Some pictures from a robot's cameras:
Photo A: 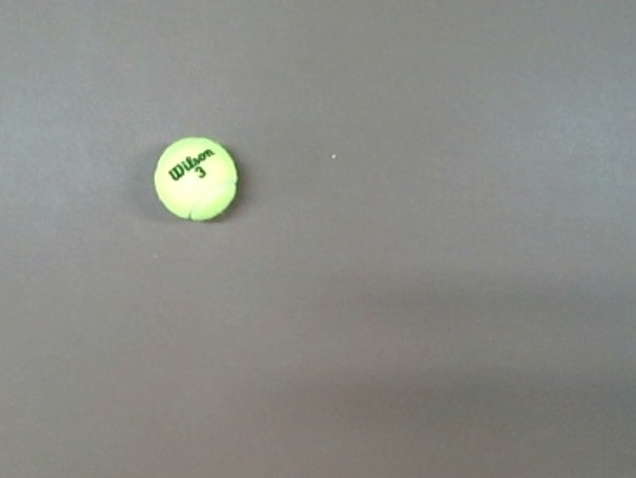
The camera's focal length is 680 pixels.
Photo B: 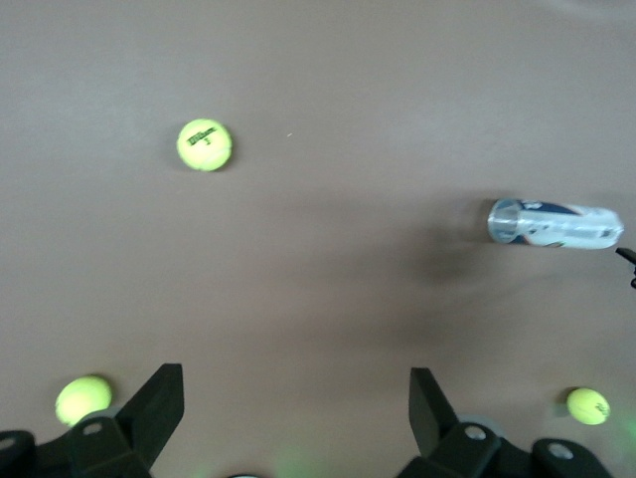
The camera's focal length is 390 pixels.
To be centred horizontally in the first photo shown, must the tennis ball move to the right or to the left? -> right
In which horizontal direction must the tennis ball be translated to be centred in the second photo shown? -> right
